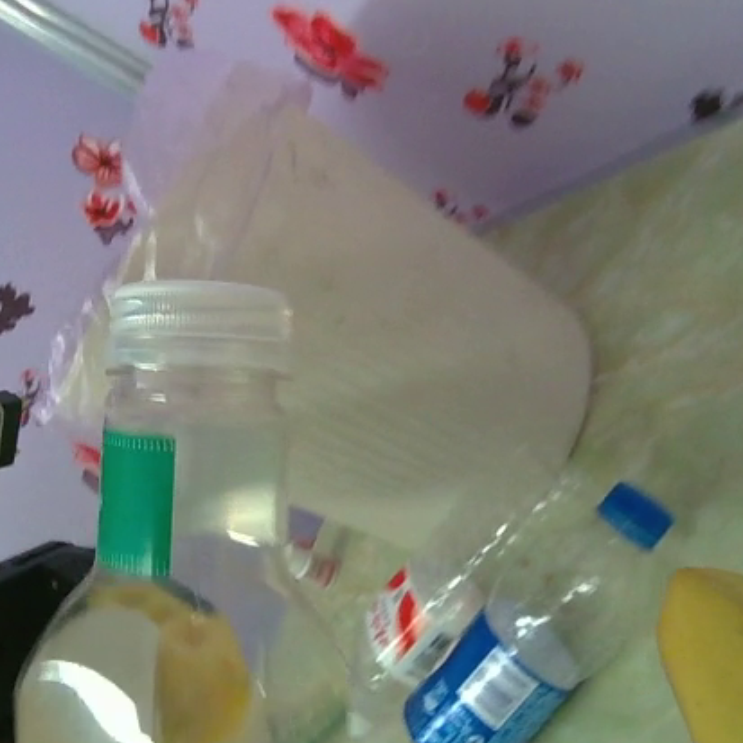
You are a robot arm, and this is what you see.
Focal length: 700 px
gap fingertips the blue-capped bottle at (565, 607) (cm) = 31
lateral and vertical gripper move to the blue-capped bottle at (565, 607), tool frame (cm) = 14 right / 20 down
